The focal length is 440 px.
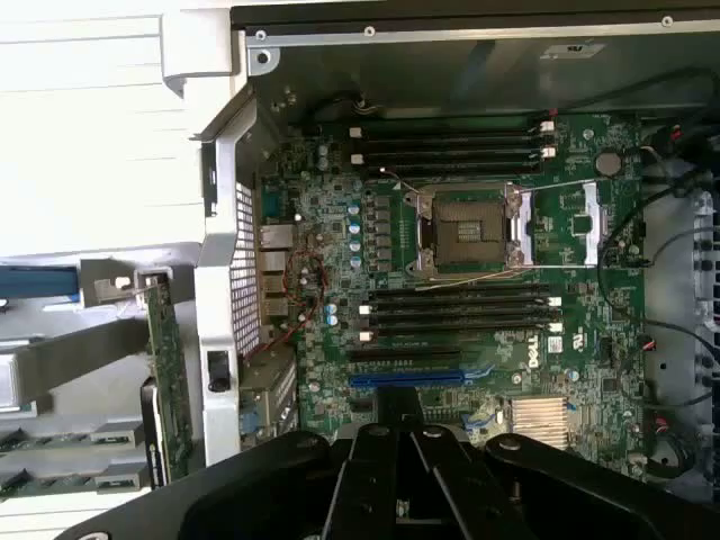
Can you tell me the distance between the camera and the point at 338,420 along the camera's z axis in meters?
0.36

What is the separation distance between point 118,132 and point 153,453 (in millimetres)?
260

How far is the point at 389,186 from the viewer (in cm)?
35.7

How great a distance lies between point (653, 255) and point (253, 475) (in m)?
0.40

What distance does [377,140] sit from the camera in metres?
0.35

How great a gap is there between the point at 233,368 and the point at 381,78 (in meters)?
0.19

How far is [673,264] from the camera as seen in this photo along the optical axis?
37.4cm

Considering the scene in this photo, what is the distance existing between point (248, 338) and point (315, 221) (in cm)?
11.8

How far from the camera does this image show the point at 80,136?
0.37 metres

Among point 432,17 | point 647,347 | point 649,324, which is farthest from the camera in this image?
point 649,324

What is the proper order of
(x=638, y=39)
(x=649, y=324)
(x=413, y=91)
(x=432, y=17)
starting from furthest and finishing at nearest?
(x=649, y=324)
(x=413, y=91)
(x=638, y=39)
(x=432, y=17)

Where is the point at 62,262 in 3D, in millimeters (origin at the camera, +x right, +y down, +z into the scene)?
(-252, -11, 372)

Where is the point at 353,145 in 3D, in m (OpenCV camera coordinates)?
(-0.004, -0.101, 0.344)

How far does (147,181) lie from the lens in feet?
1.22

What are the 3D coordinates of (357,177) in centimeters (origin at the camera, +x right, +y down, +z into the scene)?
(-0.2, -7.9, 35.6)

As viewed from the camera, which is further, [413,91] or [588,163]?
[588,163]

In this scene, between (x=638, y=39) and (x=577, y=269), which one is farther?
(x=577, y=269)

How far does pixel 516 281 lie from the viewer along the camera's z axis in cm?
36.0

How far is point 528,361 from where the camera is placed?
363 mm

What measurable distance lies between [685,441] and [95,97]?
1.870ft

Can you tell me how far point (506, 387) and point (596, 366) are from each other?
3.03 inches

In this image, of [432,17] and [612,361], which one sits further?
[612,361]

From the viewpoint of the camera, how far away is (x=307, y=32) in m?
0.20
